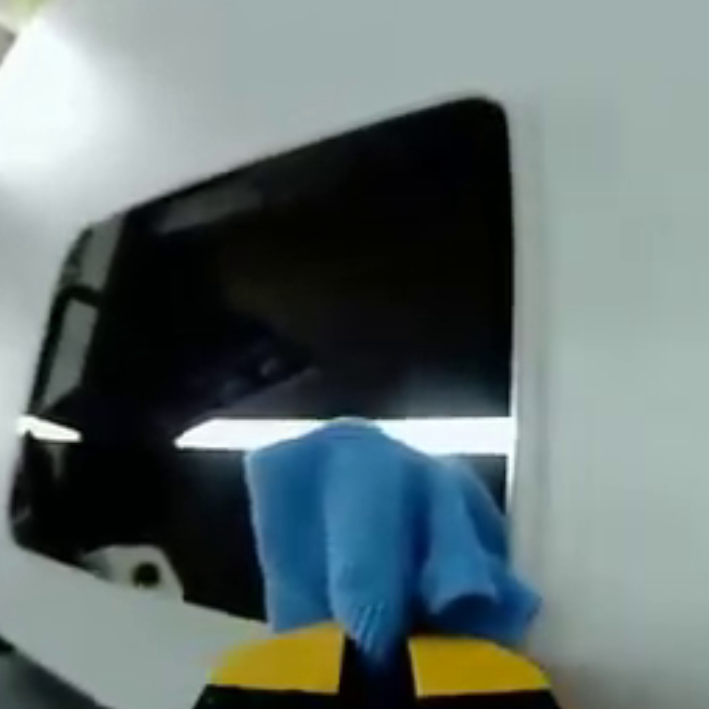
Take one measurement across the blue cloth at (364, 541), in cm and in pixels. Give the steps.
Physical size ≈ 5.2 cm
Opposite edges: (261, 557), (505, 520)
Apparent size = √((505 − 261)² + (557 − 520)²) = 247 px
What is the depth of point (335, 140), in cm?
19.5
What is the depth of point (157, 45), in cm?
33.2
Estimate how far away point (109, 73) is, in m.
0.361
